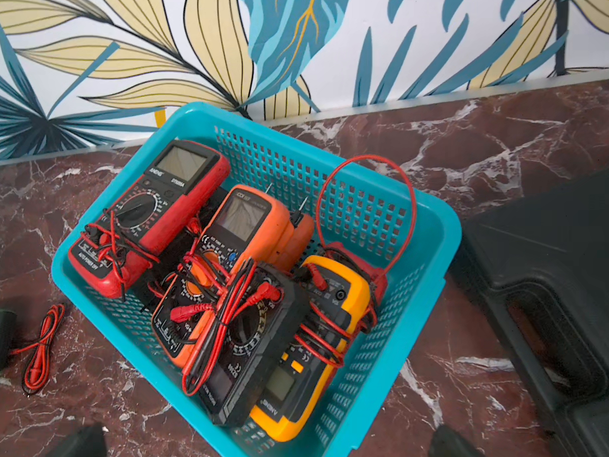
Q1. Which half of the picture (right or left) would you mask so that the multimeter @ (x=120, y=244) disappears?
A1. Left

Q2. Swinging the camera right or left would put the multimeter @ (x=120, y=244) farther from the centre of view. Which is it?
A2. Right

